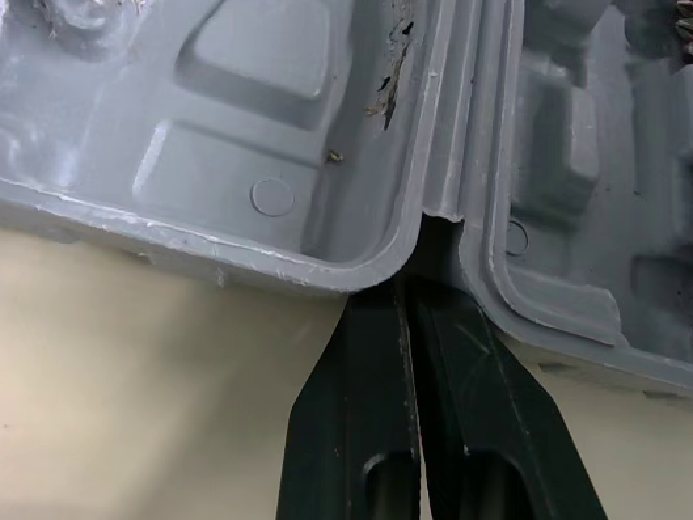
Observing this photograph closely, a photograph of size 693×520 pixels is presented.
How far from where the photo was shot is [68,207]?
67mm

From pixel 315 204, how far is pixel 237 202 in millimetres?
15

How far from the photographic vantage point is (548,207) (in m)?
0.115

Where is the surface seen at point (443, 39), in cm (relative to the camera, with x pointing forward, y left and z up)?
(8.9, -1.7, 3.9)

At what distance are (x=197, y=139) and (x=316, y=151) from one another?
0.024 m

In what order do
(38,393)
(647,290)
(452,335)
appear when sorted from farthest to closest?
(647,290) > (38,393) > (452,335)

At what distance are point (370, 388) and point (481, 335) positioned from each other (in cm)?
1.8

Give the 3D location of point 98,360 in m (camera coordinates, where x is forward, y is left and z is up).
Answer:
(0.095, 0.045, -0.018)

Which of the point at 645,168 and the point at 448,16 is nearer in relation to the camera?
the point at 448,16

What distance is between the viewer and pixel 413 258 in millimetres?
86

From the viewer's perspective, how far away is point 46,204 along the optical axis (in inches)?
2.61

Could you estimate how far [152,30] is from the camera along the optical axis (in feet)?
0.330

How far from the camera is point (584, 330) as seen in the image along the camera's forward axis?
8.2 centimetres

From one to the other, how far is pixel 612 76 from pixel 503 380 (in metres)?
0.109

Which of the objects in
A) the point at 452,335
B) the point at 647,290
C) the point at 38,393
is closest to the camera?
the point at 452,335

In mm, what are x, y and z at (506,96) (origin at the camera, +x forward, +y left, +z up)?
(89, -28, 29)

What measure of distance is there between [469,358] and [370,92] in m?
0.062

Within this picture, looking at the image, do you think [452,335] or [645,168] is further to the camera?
[645,168]

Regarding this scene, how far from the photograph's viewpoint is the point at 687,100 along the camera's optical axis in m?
0.125

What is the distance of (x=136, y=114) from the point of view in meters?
0.097

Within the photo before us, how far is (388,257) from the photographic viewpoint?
0.075 m
